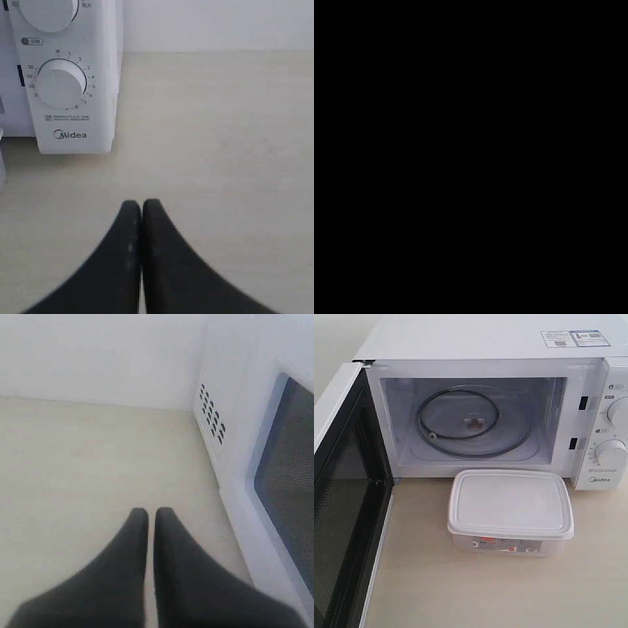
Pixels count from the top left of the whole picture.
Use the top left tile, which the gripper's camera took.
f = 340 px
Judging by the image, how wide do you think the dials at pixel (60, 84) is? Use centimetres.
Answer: 4.4 centimetres
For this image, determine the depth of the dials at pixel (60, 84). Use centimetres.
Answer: 31.9 centimetres
